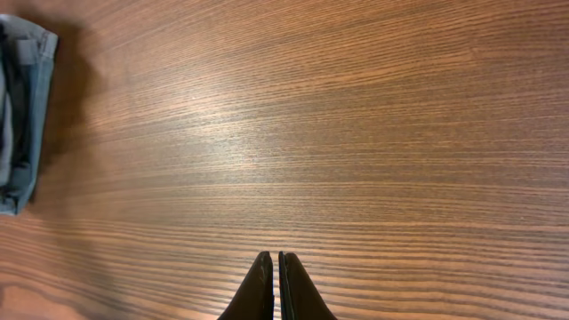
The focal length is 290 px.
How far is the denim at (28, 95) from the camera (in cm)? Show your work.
True span ~ 25.4 cm
Opposite edges: (28, 21), (28, 199)
Span in pixels = 199 - 21 = 178 px
Depth = focal length * true span / span in pixels = 290 * 25.4 / 178 = 41.4 cm
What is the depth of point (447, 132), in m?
0.223
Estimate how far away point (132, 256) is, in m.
0.356
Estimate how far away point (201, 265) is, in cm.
31.5
